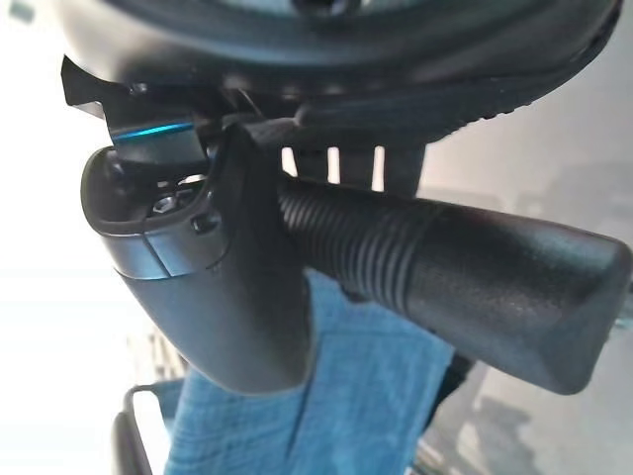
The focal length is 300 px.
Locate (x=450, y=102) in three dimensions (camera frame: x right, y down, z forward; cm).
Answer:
(2.7, -2.9, 6.0)

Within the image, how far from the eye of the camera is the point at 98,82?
0.061m

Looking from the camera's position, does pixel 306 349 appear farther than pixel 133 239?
Yes

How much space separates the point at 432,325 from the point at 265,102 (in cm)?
6.1

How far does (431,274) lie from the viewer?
0.063 m

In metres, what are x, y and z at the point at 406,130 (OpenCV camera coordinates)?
(0.021, -0.027, 0.069)

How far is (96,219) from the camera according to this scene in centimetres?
6.3

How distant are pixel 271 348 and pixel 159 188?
5.3 cm

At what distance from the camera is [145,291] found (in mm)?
71

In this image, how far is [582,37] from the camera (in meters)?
0.052

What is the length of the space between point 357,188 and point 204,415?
13.8cm

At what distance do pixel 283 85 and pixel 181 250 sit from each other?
0.039 meters

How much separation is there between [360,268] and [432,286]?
0.018 m

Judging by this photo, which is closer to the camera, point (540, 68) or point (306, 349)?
point (540, 68)

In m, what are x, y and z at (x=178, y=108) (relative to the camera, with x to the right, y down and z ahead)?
(-0.028, -0.028, 0.061)

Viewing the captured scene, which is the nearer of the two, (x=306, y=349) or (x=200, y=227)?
(x=200, y=227)

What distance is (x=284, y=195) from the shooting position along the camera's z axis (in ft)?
0.309

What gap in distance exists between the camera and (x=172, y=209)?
63mm

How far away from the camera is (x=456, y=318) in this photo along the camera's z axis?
6.1 cm

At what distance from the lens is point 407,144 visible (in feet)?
0.257
